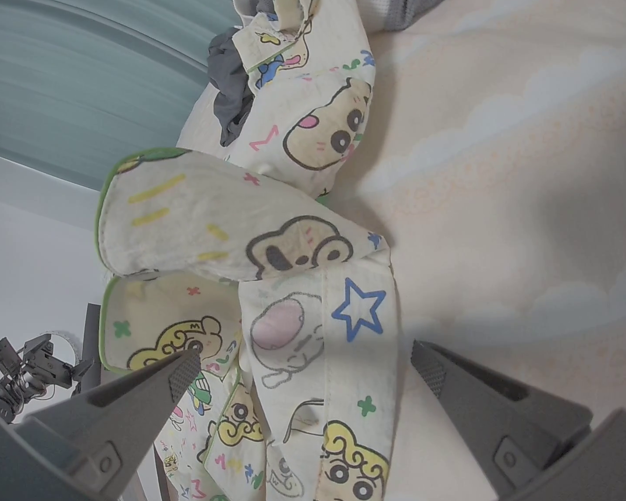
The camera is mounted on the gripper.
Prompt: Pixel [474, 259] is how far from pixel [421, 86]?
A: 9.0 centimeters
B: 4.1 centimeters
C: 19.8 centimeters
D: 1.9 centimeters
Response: A

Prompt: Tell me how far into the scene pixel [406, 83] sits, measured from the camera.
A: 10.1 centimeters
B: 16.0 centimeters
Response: A

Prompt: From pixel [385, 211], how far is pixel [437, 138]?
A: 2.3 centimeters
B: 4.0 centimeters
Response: B

